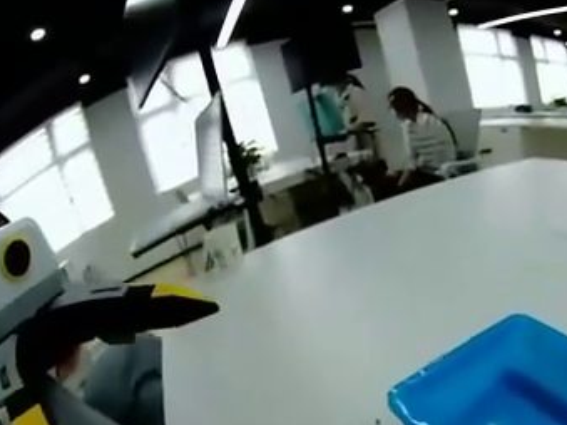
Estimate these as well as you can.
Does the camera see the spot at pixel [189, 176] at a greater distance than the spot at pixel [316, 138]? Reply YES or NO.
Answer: YES
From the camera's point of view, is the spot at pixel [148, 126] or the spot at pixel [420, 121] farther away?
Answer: the spot at pixel [148, 126]
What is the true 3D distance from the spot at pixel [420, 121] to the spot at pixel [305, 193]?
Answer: 108 cm
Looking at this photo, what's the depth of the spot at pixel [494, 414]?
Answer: 18 cm
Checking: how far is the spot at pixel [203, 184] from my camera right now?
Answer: 102 cm
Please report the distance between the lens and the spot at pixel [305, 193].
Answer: 279 cm
